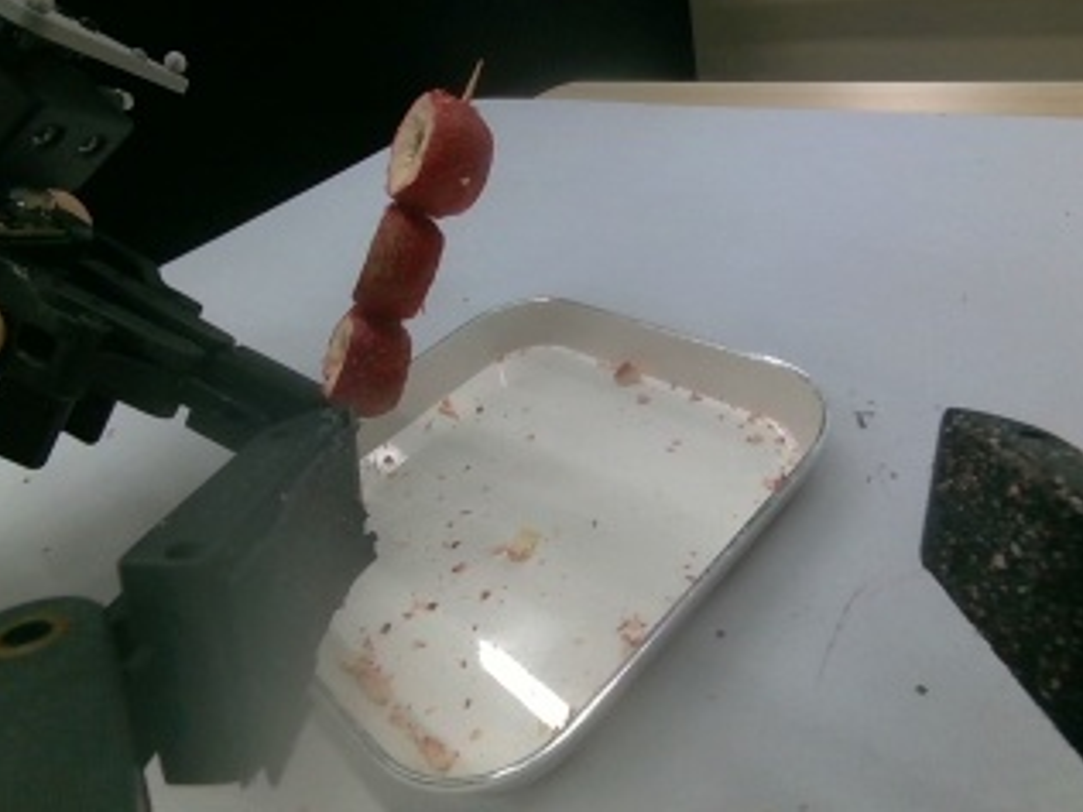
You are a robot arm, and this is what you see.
To fit around the fruit at column 402, row 262, the fingers should spread 0.7 inches.
Based on the photo, the length of the fruit at column 402, row 262 is estimated at 1.1 inches.
The distance from the fruit at column 402, row 262 to the tray at column 587, row 457 is 3.3 inches.
The estimated depth of the fruit at column 402, row 262 from the camera is 7.5 inches.
